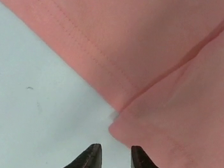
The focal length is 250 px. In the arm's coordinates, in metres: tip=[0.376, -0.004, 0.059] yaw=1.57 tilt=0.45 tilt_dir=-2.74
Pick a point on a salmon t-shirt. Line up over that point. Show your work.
Salmon t-shirt: pixel (211, 60)
Spot straight below the gripper: (127, 120)
Offset right in the image ≈ 0.051 m
Offset up in the image ≈ 0.047 m
Image right, in the arm's axes = (cos(yaw), sin(yaw)) = (cos(1.57), sin(1.57)) = (0.001, 1.000)
Image up, in the arm's axes = (-sin(yaw), cos(yaw)) = (-1.000, 0.001)
Move = offset right * image right + offset up * image up = 0.051 * (0.001, 1.000) + 0.047 * (-1.000, 0.001) = (-0.047, 0.051) m
Target = tip + move = (0.376, -0.004) + (-0.047, 0.051) = (0.329, 0.047) m
Length of the move = sqrt((-0.047)^2 + 0.051^2) = 0.069 m
Already lined up (within 0.02 m)? 0.069 >= 0.02, so no
